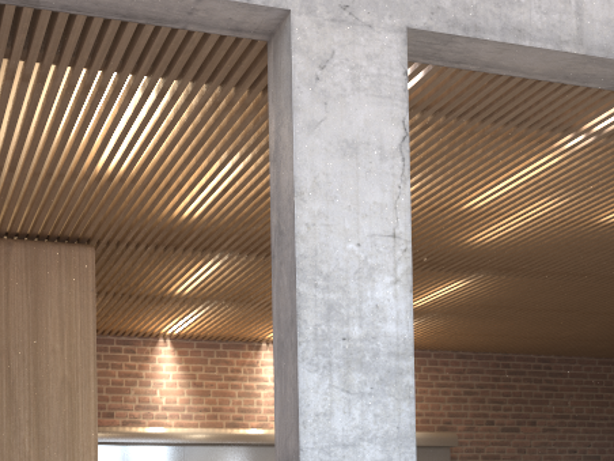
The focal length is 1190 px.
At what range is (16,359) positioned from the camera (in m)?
8.40

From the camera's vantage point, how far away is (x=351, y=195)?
17.0ft

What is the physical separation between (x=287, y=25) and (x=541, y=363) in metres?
9.75

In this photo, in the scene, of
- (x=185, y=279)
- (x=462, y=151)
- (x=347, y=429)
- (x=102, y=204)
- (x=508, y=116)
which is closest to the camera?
(x=347, y=429)

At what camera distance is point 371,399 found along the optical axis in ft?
16.4

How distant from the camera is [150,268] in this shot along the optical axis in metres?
9.77

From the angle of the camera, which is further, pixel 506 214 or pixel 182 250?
pixel 182 250

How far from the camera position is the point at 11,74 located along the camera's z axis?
5.95 metres

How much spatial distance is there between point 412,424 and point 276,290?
0.84 m

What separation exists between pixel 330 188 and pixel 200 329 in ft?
24.7

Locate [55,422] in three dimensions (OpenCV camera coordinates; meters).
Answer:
(-1.77, 1.33, 8.38)

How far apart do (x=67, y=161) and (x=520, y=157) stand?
8.62 ft

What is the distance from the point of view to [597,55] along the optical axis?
227 inches

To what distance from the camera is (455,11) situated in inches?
219

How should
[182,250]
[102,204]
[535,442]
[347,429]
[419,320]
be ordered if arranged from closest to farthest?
[347,429] → [102,204] → [182,250] → [419,320] → [535,442]

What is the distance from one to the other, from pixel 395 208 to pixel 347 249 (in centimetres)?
30

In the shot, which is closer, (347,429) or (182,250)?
(347,429)

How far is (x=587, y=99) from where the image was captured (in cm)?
633

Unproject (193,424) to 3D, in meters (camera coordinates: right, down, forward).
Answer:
(-1.23, 2.05, 12.74)

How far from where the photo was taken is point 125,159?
7.16 metres

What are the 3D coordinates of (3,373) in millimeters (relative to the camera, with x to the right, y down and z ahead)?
(-2103, 979, 8348)

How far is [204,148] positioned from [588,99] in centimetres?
215
